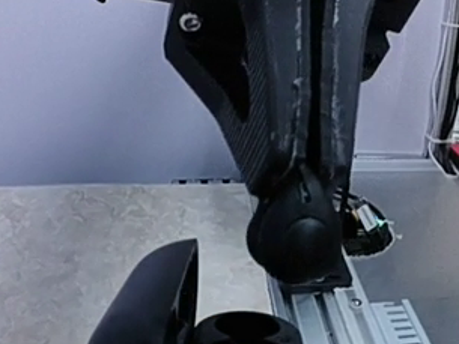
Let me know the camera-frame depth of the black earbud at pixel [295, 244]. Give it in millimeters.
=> 93 millimeters
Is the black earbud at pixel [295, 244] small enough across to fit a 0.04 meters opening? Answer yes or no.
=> yes
